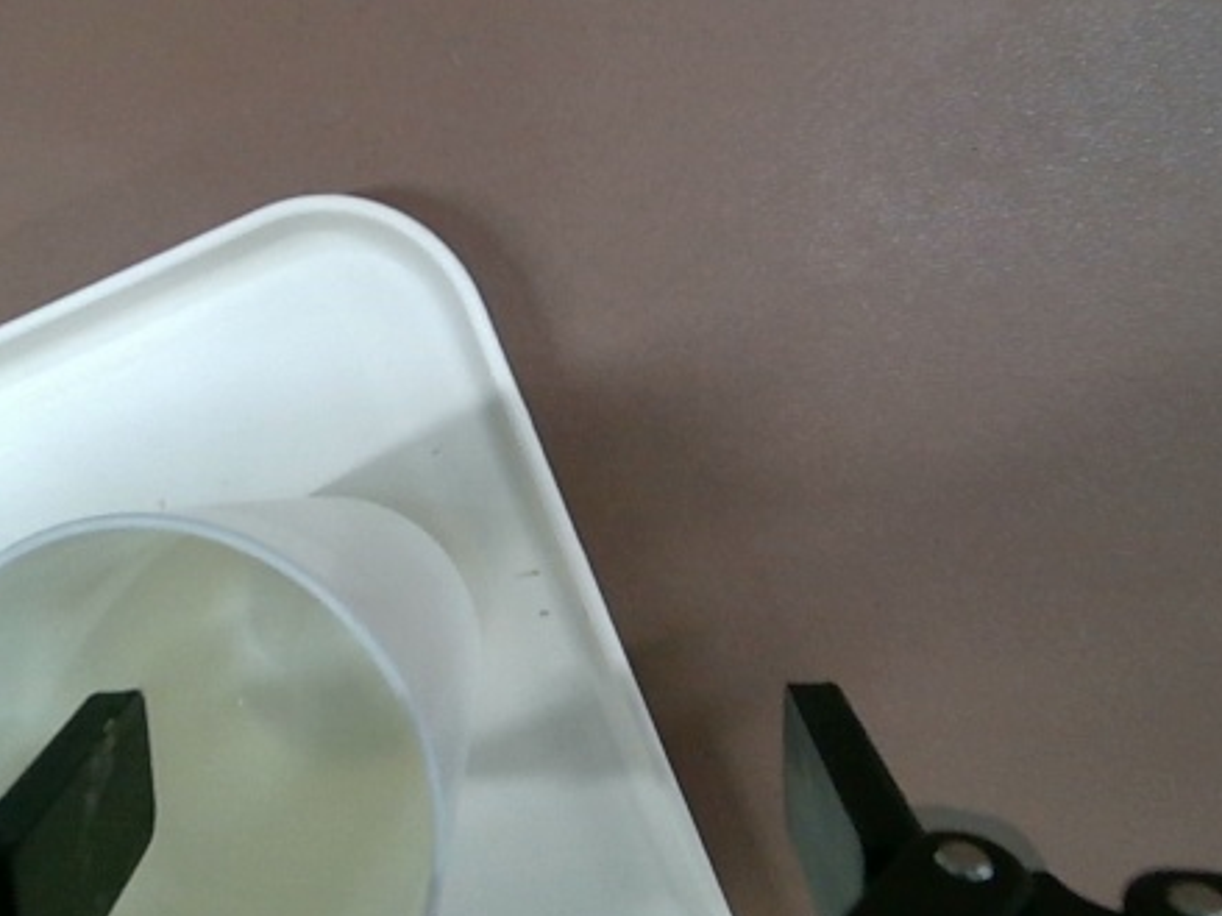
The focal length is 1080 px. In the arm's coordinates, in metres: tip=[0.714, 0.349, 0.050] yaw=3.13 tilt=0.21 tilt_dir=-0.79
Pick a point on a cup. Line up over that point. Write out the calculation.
Cup: at (293, 636)
Spot straight below the gripper: (467, 705)
Gap right in the picture ~ -0.045 m
Gap up in the picture ~ -0.003 m
Picture right, in the arm's axes = (cos(yaw), sin(yaw)) = (cos(3.13), sin(3.13)) = (-1.000, 0.012)
Picture up, in the arm's axes = (-sin(yaw), cos(yaw)) = (-0.012, -1.000)
Move = gap right * picture right + gap up * picture up = -0.045 * (-1.000, 0.012) + (-0.003) * (-0.012, -1.000) = (0.045, 0.002) m
Target = tip + move = (0.714, 0.349) + (0.045, 0.002) = (0.759, 0.351) m
Length of the move = sqrt(0.045**2 + 0.002**2) = 0.045 m
Lined up to begin with (within 0.02 m)? 0.045 >= 0.02, so no
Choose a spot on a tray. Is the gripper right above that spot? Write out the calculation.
Tray: at (304, 349)
Spot straight below the gripper: (467, 705)
Gap right in the picture ~ -0.043 m
Gap up in the picture ~ 0.055 m
Picture right, in the arm's axes = (cos(yaw), sin(yaw)) = (cos(3.13), sin(3.13)) = (-1.000, 0.012)
Picture up, in the arm's axes = (-sin(yaw), cos(yaw)) = (-0.012, -1.000)
Move = gap right * picture right + gap up * picture up = -0.043 * (-1.000, 0.012) + 0.055 * (-0.012, -1.000) = (0.042, -0.056) m
Target = tip + move = (0.714, 0.349) + (0.042, -0.056) = (0.756, 0.293) m
Length of the move = sqrt(0.042**2 + (-0.056)**2) = 0.070 m
Lined up (within 0.02 m)? 0.070 >= 0.02, so no
